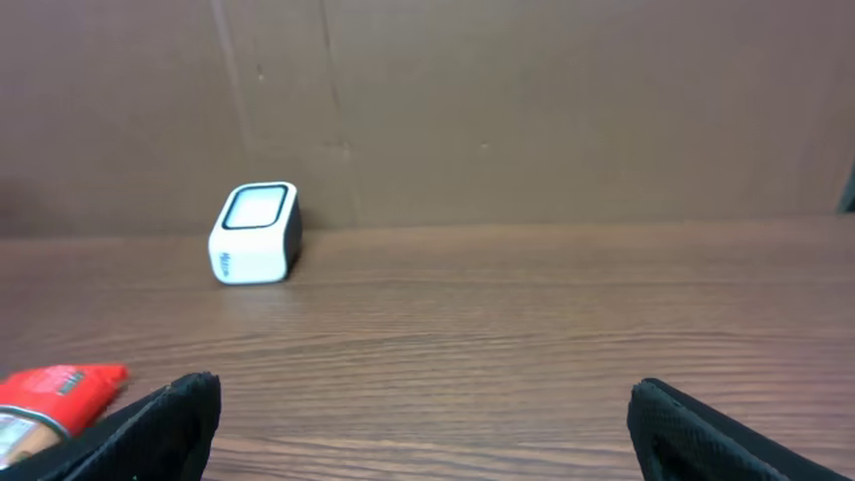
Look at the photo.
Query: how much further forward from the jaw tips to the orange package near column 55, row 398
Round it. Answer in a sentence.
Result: To be level with the orange package near column 55, row 398, the gripper must still advance 17 cm.
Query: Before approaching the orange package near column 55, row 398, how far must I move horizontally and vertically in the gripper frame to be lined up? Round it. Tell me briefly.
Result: Move 28 cm to the left and 17 cm down.
